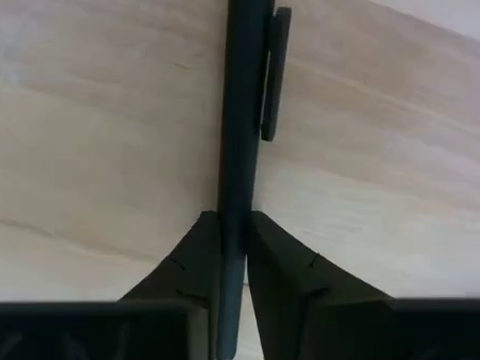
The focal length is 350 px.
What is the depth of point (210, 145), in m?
0.092
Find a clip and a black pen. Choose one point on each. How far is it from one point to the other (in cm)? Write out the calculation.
Clip: at (273, 78), depth ≈ 8.3 cm
Black pen: at (243, 99), depth ≈ 8.4 cm
Gap in the image plane ≈ 0.9 cm
Depth gap = 8.4 − 8.3 = 0.1 cm
Straight-line distance = √(gap in the image plane² + depth gap²) = √(0.9² + 0.1²) = 0.9 cm
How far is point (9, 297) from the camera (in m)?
0.114
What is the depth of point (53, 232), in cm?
10.2
